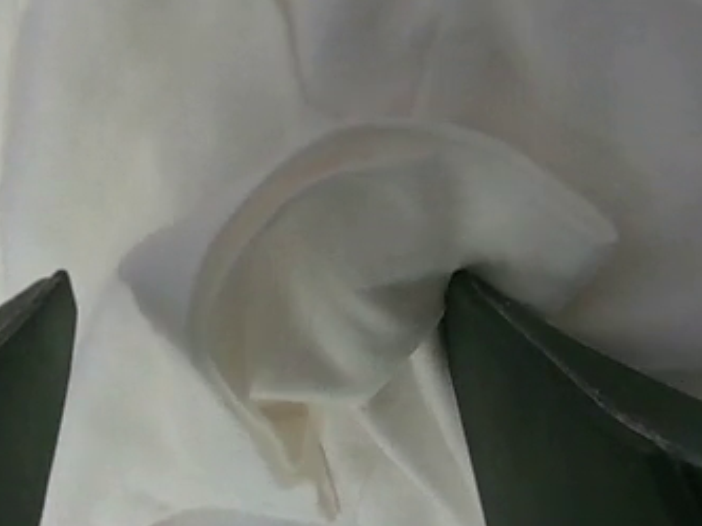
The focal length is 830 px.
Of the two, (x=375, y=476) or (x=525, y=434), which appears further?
(x=375, y=476)

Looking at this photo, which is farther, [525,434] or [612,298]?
[612,298]

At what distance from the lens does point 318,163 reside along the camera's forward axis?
14.1cm

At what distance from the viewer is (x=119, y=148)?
0.18 meters

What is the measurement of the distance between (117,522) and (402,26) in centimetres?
18.2

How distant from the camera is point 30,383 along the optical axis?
0.388 ft

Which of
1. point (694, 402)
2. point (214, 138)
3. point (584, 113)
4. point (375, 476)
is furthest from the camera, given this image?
point (375, 476)

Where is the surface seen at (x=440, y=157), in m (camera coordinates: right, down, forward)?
(0.014, -0.017, 0.134)

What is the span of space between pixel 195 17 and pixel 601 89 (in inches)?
2.97

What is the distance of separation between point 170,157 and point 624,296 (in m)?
0.09

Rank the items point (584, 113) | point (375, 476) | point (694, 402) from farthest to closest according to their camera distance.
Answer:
point (375, 476)
point (584, 113)
point (694, 402)

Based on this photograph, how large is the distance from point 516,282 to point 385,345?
0.087 feet

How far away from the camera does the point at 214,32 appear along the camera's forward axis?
0.15 metres

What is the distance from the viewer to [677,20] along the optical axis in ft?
0.37

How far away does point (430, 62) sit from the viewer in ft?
0.44

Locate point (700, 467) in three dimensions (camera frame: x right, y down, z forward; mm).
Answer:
(28, 16, 70)

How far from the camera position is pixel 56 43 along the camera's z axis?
0.580 feet

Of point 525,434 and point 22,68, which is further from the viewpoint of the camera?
point 22,68

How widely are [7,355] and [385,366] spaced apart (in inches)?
2.76

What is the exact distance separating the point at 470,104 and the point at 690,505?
78 mm

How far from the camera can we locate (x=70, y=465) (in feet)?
0.78

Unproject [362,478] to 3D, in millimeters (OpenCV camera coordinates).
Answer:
(2, 47, 189)

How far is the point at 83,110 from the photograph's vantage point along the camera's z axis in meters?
0.18
